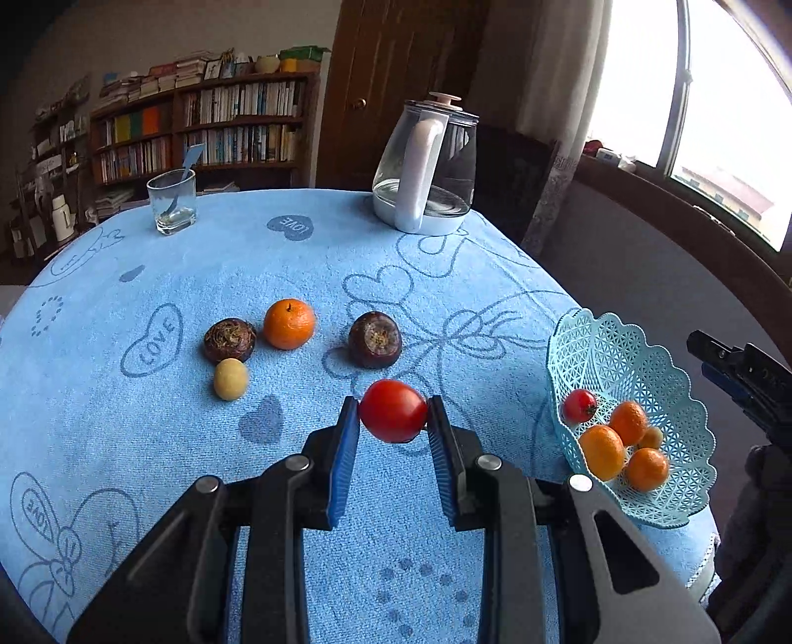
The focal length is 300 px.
What's the minimum gripper opening that fits around the dark brown fruit near [375, 336] (cm)? Return JSON.
=> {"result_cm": 4.1}
Which is closer to where the photo was taken from, the small yellow fruit near [229, 374] or the red tomato near [391, 407]? Return JSON.
=> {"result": "red tomato"}
How broad is the red tomato near [391, 407] (cm)? Return JSON.
=> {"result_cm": 2.7}
i need the depth for the light-blue lattice basket
(Unit: cm) Return JSON.
=> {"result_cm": 25.5}
Camera distance of the dark brown fruit near [375, 336] (cm)? Return JSON.
=> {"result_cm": 22.3}
